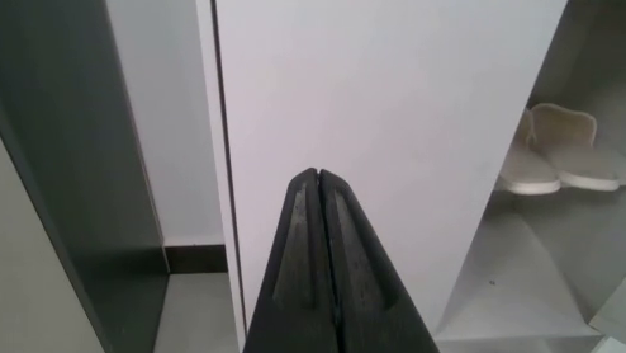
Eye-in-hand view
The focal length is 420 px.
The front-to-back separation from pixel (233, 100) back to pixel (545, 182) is 14.5 centimeters.
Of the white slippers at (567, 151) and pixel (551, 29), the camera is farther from the white slippers at (567, 151).
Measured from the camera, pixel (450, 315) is 57.1 centimeters away.
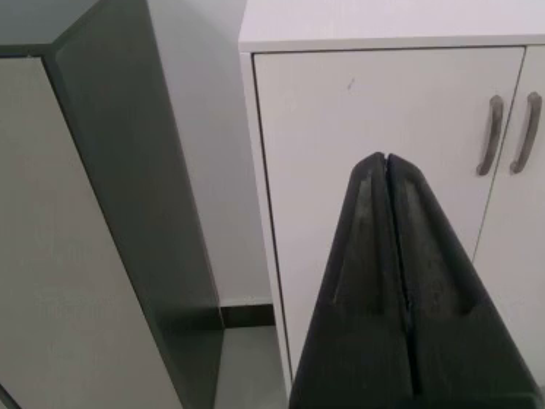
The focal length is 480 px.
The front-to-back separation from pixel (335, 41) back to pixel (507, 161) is 7.4 centimeters.
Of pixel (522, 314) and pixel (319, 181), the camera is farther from pixel (522, 314).
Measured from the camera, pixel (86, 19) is 48.6 centimeters away.
